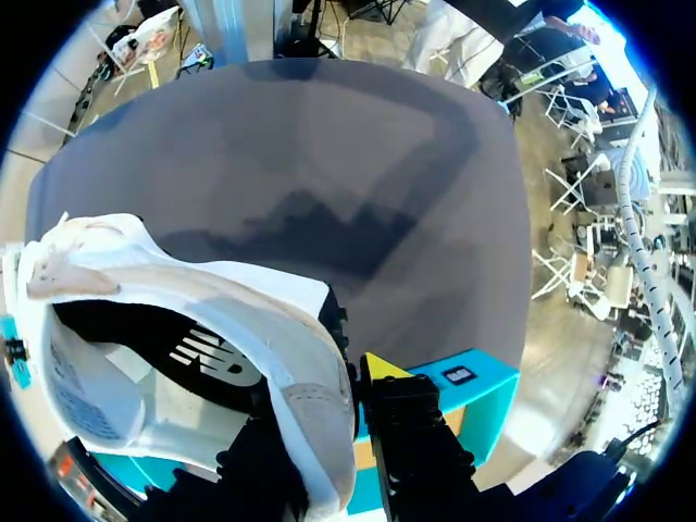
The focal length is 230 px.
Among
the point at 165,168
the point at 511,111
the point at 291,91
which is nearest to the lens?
the point at 165,168

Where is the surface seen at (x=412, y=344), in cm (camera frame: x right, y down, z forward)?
(12.5, 14.7, 40.5)

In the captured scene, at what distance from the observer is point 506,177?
438mm

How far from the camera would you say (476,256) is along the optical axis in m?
0.42

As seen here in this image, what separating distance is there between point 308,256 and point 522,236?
527 mm

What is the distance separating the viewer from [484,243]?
42.8 cm

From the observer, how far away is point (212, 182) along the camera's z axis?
1.010 feet

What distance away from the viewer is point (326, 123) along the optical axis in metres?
0.34

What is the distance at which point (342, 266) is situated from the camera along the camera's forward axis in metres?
0.36

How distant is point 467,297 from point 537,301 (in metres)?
1.95

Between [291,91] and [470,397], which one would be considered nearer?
[470,397]

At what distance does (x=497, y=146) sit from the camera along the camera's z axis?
0.43m

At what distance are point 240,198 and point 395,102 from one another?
0.34 metres

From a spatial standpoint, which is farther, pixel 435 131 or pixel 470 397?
pixel 435 131

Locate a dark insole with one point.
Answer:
(162, 347)

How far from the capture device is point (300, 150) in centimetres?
33.6

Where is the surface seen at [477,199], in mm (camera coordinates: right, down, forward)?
(280, -142, 418)

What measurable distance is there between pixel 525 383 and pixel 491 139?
261.3cm
